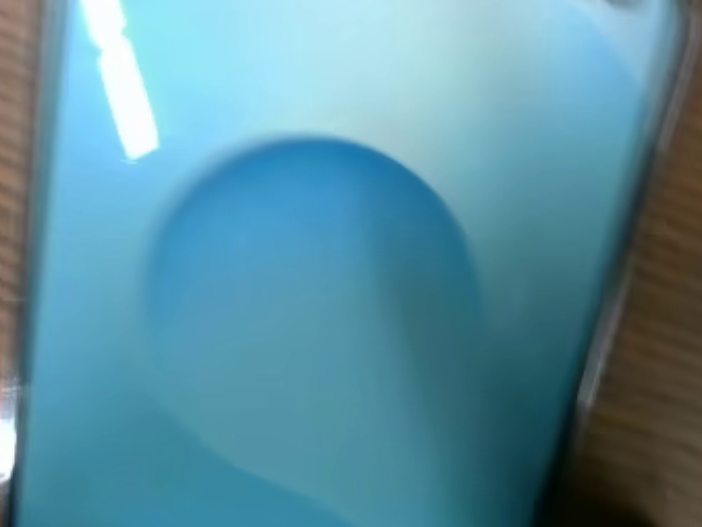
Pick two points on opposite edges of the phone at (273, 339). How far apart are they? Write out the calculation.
Real span ≈ 7.9 cm
Endpoints: (19, 330), (600, 352)
Span in the image = √((600 - 19)² + (352 - 330)²) = 581 px
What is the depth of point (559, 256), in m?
0.087
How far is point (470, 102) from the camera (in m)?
0.081
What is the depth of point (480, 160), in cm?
8.3
